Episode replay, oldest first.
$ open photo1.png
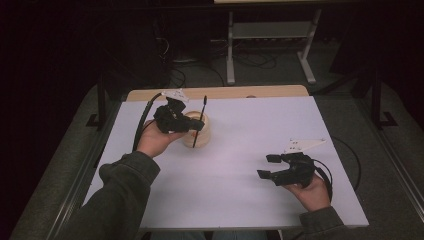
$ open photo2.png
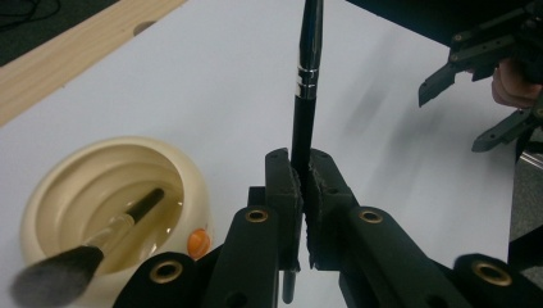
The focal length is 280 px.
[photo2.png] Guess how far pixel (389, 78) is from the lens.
approx. 15.3 inches
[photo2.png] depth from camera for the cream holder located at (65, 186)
approx. 6.7 inches
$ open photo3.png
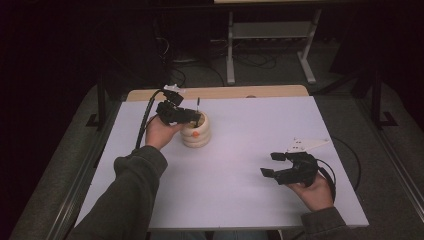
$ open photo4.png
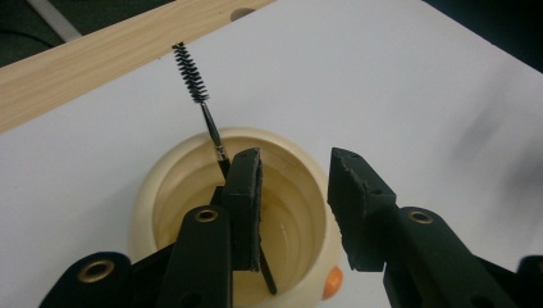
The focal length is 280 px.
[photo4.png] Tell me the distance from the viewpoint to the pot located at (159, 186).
approx. 4.9 inches
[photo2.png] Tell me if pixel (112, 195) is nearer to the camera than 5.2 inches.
no
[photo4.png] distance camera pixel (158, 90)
approx. 10.7 inches
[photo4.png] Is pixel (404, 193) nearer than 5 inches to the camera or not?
no
